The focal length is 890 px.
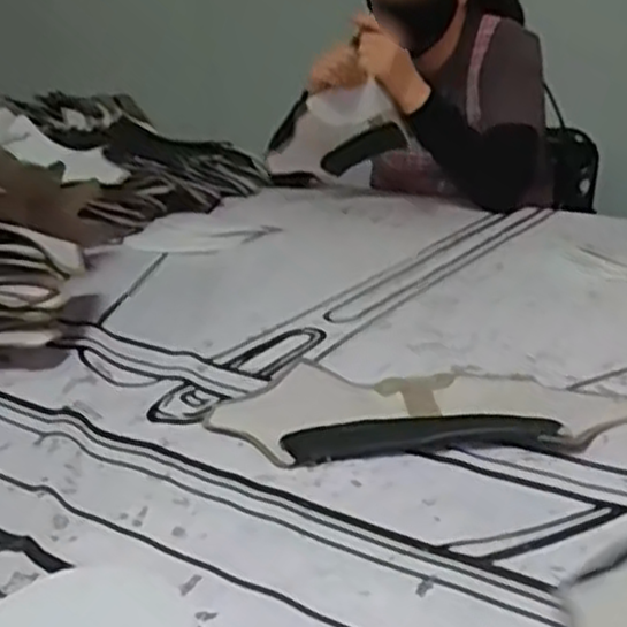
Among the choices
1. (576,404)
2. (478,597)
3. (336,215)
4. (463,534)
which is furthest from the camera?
(336,215)

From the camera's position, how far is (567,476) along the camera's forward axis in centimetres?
68.7

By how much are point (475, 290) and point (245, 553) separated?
528 millimetres

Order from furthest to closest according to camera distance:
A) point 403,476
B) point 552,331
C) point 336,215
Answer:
1. point 336,215
2. point 552,331
3. point 403,476

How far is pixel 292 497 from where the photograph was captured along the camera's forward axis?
2.246 ft

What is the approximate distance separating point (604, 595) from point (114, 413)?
0.48 m

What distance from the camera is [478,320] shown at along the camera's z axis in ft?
3.14

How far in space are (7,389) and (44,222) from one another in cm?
38.5

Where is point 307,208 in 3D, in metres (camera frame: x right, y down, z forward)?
(-0.009, -0.163, 1.433)

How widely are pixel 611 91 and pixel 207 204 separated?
157.2 cm

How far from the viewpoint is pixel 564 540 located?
60.1cm

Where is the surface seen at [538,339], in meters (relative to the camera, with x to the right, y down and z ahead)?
(0.229, 0.027, 0.904)

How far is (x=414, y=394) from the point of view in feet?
2.63

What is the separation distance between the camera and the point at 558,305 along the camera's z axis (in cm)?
97.9

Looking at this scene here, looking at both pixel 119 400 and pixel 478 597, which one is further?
pixel 119 400

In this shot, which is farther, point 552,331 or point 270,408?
point 552,331

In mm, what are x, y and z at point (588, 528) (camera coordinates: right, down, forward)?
(193, 151, 612)

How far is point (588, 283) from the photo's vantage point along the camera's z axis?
3.406 ft

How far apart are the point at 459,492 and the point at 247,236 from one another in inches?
28.73

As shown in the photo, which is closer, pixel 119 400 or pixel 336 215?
pixel 119 400

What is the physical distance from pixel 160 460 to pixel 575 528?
33.9cm

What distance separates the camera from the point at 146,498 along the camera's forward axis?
681mm

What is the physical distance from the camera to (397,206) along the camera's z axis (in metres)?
1.40
